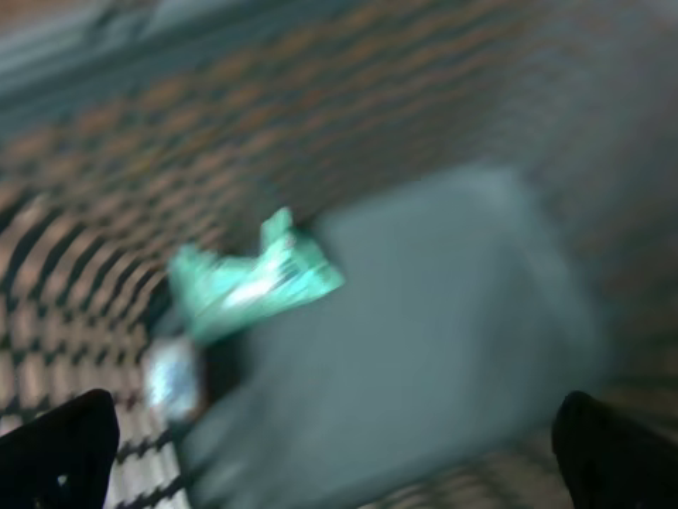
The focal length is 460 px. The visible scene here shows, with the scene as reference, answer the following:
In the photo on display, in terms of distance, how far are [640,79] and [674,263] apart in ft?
0.360

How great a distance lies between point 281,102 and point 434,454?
288 millimetres

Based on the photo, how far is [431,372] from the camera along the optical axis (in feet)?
1.264

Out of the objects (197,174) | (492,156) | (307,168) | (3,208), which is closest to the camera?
(3,208)

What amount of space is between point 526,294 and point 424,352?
10.3 cm

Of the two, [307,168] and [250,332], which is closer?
[307,168]

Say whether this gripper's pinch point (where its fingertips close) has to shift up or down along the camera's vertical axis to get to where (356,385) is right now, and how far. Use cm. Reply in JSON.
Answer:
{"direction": "down", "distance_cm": 7.6}

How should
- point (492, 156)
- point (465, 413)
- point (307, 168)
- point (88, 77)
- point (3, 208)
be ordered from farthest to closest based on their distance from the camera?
point (492, 156)
point (465, 413)
point (307, 168)
point (3, 208)
point (88, 77)

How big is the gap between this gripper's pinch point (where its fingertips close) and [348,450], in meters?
0.303

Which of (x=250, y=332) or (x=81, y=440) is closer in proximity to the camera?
(x=81, y=440)

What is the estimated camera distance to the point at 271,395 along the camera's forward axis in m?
0.389

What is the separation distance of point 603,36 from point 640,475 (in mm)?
264

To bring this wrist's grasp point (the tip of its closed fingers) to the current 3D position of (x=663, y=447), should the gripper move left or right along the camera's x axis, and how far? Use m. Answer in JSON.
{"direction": "right", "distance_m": 0.050}

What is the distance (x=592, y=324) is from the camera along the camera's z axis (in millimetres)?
366

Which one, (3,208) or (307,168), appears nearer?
(3,208)

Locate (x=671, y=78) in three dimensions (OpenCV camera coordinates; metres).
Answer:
(0.167, -0.088, 0.230)

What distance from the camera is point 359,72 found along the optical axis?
10.86 inches

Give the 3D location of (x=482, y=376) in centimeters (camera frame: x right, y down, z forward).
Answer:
(11.9, 10.1, 38.1)

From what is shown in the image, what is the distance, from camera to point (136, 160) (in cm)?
26.7

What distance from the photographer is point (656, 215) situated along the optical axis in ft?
0.892

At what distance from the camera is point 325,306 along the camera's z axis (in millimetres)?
409

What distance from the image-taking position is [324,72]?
26.4 centimetres

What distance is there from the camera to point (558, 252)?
37.7cm

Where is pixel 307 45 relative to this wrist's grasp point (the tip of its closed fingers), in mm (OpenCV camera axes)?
(-15, -144, 146)

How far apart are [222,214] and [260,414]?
0.171 m

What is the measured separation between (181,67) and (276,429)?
0.937 feet

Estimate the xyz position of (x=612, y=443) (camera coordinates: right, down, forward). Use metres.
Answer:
(0.045, 0.031, 0.075)
